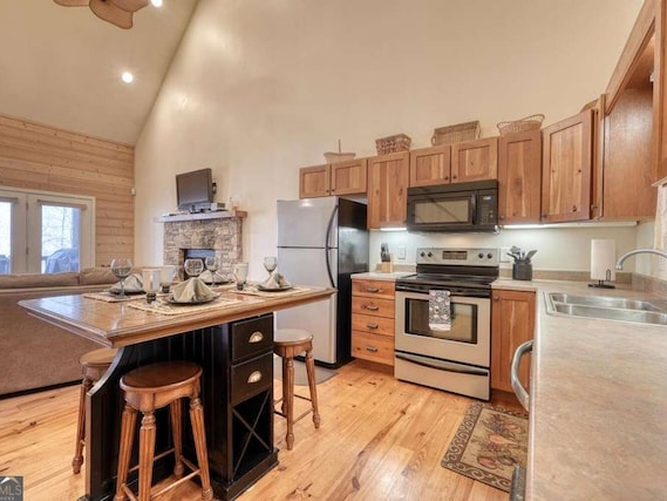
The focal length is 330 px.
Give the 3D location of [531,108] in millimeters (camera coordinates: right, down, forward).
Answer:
(1761, -1264, 3000)

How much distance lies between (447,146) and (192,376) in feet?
8.95

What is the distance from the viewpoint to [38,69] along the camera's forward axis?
4.99 meters

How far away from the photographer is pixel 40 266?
546cm

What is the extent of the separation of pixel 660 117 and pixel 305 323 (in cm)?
291

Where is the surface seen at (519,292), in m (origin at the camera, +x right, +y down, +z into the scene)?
(1.38, 0.31, 2.49)

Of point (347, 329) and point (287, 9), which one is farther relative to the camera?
point (287, 9)

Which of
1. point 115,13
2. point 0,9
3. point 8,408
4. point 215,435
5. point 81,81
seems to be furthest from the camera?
point 81,81

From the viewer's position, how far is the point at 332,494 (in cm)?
161

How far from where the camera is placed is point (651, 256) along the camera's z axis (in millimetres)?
2212

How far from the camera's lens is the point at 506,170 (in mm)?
2764

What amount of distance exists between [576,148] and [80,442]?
11.7ft

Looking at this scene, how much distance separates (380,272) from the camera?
139 inches

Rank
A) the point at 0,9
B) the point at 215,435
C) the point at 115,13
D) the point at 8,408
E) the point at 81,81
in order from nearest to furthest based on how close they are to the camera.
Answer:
the point at 215,435, the point at 8,408, the point at 115,13, the point at 0,9, the point at 81,81

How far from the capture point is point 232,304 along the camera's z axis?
1547 millimetres

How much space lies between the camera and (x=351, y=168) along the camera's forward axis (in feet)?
11.6

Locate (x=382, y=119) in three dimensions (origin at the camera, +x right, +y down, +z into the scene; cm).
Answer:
(55, -148, 374)

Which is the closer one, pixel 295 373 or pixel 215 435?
pixel 215 435

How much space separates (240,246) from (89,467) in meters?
3.67

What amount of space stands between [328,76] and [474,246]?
2689 millimetres

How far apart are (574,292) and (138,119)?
24.6 ft

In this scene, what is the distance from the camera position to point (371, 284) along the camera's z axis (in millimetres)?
3157
